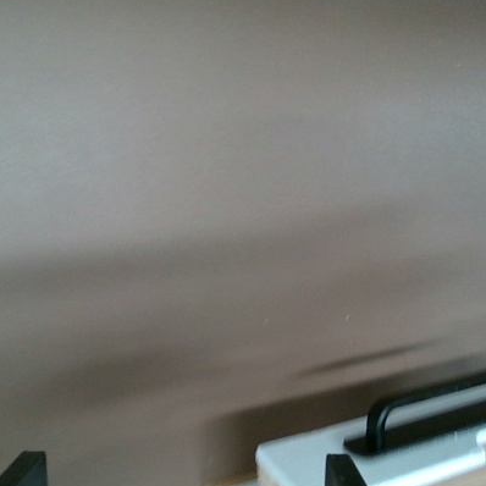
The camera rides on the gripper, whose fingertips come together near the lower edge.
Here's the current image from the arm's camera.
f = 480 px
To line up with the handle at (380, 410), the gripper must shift right.
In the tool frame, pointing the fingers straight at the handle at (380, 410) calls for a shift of 12.7 cm to the right and 4.3 cm down.
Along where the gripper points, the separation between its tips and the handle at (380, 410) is 17.1 cm.
